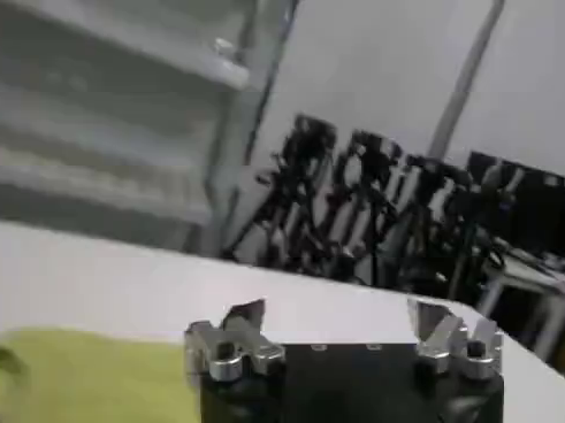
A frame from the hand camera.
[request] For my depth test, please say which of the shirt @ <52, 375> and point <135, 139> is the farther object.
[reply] point <135, 139>
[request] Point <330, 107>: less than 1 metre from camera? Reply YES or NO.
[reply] NO
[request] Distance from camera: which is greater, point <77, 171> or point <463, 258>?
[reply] point <463, 258>
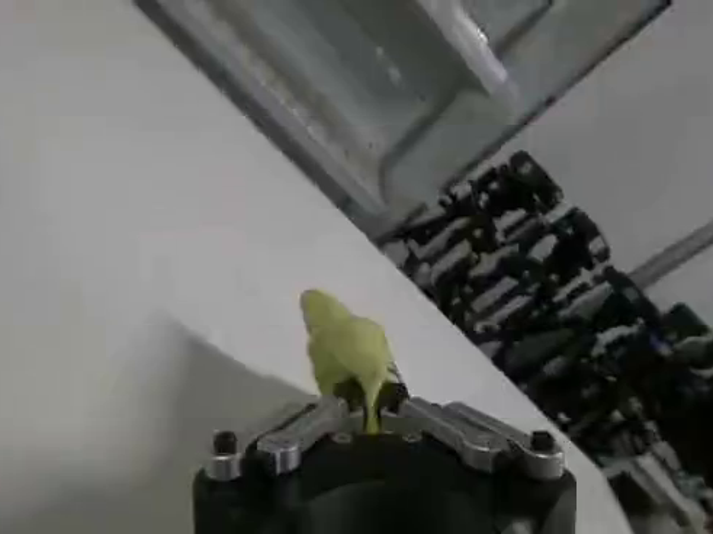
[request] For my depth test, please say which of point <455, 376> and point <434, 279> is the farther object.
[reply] point <434, 279>
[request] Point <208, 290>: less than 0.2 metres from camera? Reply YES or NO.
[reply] NO
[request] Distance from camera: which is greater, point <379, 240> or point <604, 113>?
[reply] point <604, 113>
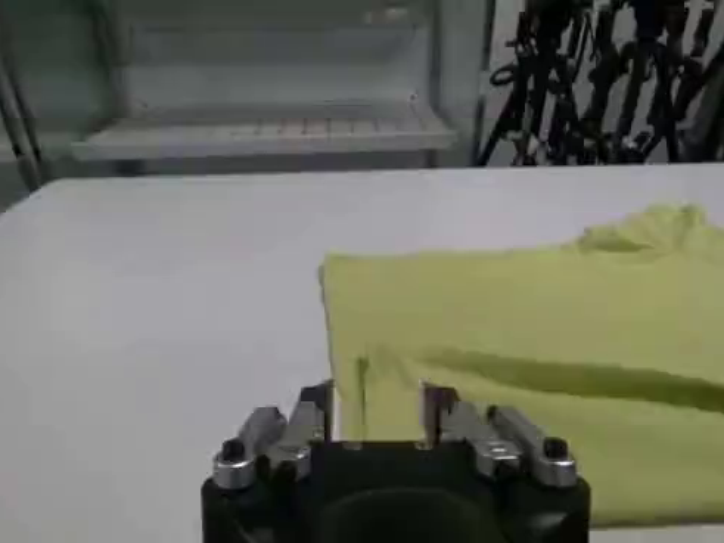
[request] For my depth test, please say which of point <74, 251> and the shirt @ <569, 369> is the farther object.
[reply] point <74, 251>
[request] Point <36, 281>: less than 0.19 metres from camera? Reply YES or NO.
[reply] NO
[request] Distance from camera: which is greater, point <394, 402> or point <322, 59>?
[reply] point <322, 59>
